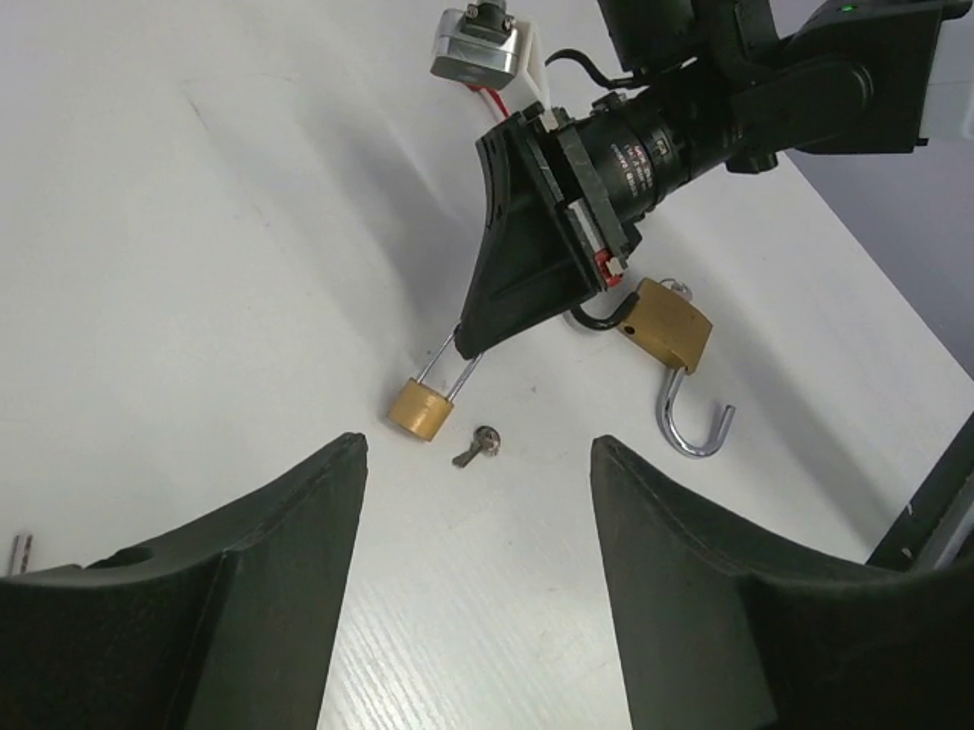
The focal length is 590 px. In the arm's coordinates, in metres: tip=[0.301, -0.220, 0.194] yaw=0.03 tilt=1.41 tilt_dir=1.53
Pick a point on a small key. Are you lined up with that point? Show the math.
Small key: at (484, 444)
Going straight down, the gripper lands at: (339, 576)
Gap right in the picture ~ 0.075 m
Gap up in the picture ~ 0.082 m
Picture right, in the arm's axes = (cos(yaw), sin(yaw)) = (cos(0.03), sin(0.03)) = (1.000, 0.030)
Picture up, in the arm's axes = (-sin(yaw), cos(yaw)) = (-0.030, 1.000)
Move = gap right * picture right + gap up * picture up = 0.075 * (1.000, 0.030) + 0.082 * (-0.030, 1.000) = (0.073, 0.084) m
Target = tip + move = (0.301, -0.220) + (0.073, 0.084) = (0.374, -0.136) m
Length of the move = sqrt(0.073**2 + 0.084**2) = 0.111 m
Lined up (within 0.02 m)? 0.111 >= 0.02, so no
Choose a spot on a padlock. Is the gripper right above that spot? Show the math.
Padlock: at (664, 323)
Going straight down, the gripper lands at: (339, 576)
Gap right in the picture ~ 0.211 m
Gap up in the picture ~ 0.193 m
Picture right, in the arm's axes = (cos(yaw), sin(yaw)) = (cos(0.03), sin(0.03)) = (1.000, 0.030)
Picture up, in the arm's axes = (-sin(yaw), cos(yaw)) = (-0.030, 1.000)
Move = gap right * picture right + gap up * picture up = 0.211 * (1.000, 0.030) + 0.193 * (-0.030, 1.000) = (0.205, 0.199) m
Target = tip + move = (0.301, -0.220) + (0.205, 0.199) = (0.506, -0.021) m
Length of the move = sqrt(0.205**2 + 0.199**2) = 0.286 m
Lined up (within 0.02 m)? 0.286 >= 0.02, so no
